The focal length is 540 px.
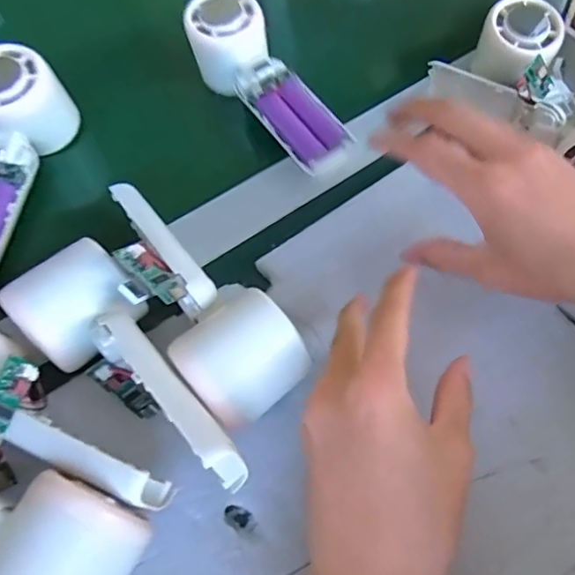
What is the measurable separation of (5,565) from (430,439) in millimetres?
176

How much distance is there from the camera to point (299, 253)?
1.143 ft

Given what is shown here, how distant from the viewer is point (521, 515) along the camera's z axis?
0.266m

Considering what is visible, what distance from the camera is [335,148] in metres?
0.368

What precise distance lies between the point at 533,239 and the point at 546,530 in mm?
146

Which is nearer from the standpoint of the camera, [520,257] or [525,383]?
[520,257]

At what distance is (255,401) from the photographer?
0.260 metres

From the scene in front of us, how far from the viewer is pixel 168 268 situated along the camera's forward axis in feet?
0.988

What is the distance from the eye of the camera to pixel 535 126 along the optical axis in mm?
344

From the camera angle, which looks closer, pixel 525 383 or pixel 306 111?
pixel 525 383

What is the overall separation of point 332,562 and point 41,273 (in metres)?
0.200

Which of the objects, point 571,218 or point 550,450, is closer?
point 571,218

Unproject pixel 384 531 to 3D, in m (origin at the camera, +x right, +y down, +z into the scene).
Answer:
(0.037, 0.090, 0.201)

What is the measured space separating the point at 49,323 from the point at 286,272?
13.2cm

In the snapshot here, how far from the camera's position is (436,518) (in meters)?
0.206

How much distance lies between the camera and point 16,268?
39.9 cm

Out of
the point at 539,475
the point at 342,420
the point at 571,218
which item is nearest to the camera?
the point at 342,420

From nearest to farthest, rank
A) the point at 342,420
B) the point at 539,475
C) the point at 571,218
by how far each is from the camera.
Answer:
the point at 342,420 < the point at 571,218 < the point at 539,475

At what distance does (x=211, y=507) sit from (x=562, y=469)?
0.181m

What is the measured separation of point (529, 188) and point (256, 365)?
0.154 m

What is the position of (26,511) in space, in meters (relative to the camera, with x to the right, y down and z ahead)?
(-0.110, 0.095, 0.250)

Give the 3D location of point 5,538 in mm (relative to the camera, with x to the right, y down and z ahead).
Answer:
(-114, 103, 242)

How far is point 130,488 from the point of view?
242mm
